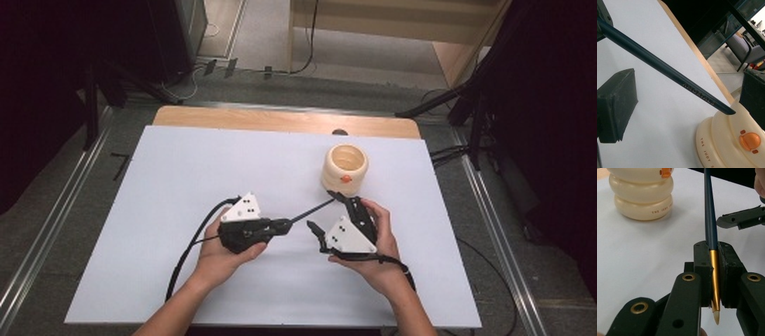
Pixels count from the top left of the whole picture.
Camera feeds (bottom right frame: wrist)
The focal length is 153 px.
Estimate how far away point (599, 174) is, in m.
0.41
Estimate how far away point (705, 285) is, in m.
0.08
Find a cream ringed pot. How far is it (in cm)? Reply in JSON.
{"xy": [642, 196], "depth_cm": 22.9}
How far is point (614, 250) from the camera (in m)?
0.21
